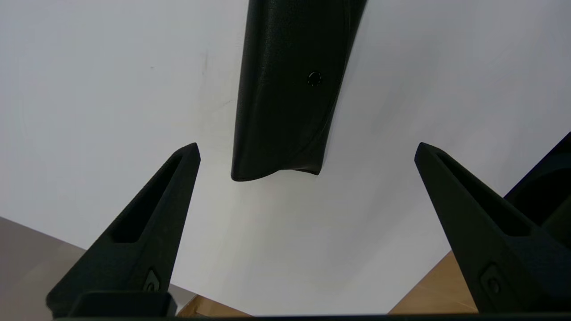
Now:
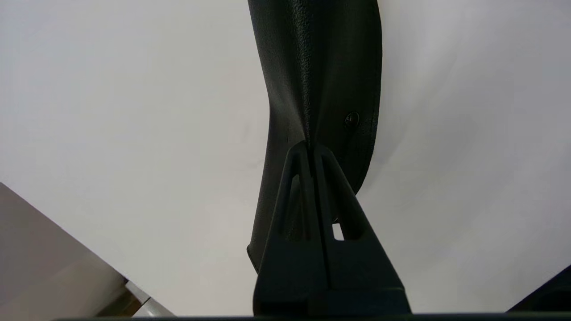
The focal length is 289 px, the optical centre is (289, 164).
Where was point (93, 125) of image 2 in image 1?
[14, 89]
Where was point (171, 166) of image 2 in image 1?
[127, 122]
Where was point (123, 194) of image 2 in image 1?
[77, 166]
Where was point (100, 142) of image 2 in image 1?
[30, 110]
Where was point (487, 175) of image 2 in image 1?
[480, 66]
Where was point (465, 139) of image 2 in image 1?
[455, 28]
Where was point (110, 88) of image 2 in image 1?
[20, 35]
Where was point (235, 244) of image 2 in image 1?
[219, 195]
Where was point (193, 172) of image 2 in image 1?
[155, 124]
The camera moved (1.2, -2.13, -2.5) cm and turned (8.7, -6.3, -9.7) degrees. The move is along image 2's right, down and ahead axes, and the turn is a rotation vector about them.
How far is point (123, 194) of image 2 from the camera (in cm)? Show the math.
In image 1: (77, 166)
Lens distortion: small
Corrected for the turn = (77, 166) rotated by (-8.7, 6.3, 9.7) degrees = (121, 177)
Shift in y = 177 - 194 = -17 px
Pixels from centre = 177 - 164 = 13 px
Depth = (focal length * move down - pixels from centre * move ahead) / shift = (289 * (-2.13) - 13 * (-2.5)) / (-17) = (-615.57 - (-32.5)) / (-17) = -583.07 / (-17) = 34.3 cm
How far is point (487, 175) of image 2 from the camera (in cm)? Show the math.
In image 1: (480, 66)
Lens distortion: small
Corrected for the turn = (480, 66) rotated by (-8.7, 6.3, 9.7) degrees = (533, 144)
Shift in x = 533 - 487 = 46 px
Pixels from centre = 533 - 289 = 244 px
Depth = (focal length * move right - pixels from centre * move ahead) / shift = (289 * 1.2 - 244 * (-2.5)) / 46 = (346.8 - (-610)) / 46 = 956.8 / 46 = 20.8 cm
